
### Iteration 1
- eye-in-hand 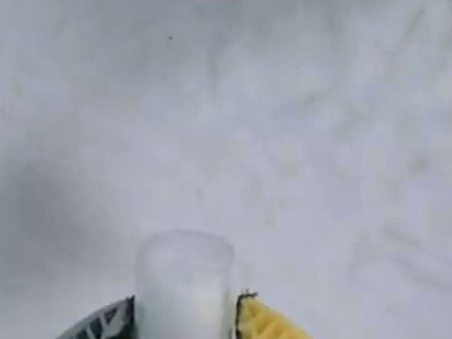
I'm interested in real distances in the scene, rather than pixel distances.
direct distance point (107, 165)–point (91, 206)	1.5 cm

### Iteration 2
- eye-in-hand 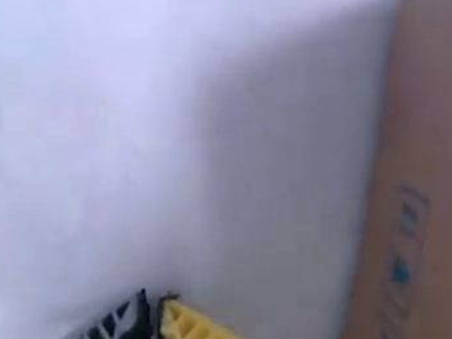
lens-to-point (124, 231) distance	13.8 cm

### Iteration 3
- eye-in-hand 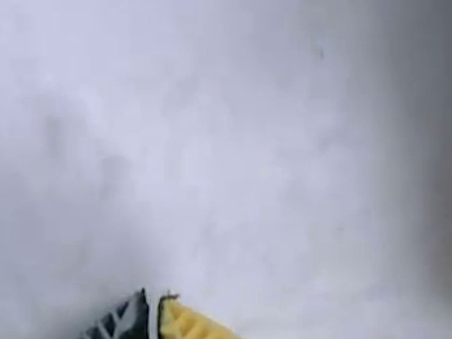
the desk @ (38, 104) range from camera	13.4 cm

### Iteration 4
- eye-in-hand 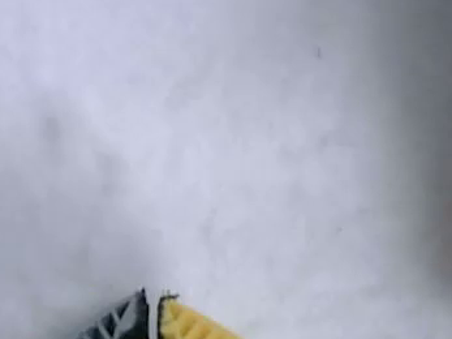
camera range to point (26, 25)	13.3 cm
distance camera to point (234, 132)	13.3 cm
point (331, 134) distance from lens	13.3 cm
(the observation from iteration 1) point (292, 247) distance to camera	20.1 cm
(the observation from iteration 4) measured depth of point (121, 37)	13.2 cm
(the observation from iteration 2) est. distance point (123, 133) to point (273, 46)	3.8 cm
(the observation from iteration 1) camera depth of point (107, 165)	20.1 cm
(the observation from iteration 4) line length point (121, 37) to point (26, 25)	2.2 cm
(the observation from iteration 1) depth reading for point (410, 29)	19.1 cm
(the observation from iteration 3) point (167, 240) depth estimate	13.5 cm
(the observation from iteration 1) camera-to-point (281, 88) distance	19.5 cm
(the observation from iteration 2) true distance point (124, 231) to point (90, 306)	2.1 cm
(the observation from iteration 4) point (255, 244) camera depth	13.3 cm
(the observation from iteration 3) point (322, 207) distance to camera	13.3 cm
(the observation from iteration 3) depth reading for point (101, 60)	13.3 cm
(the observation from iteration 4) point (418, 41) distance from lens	13.1 cm
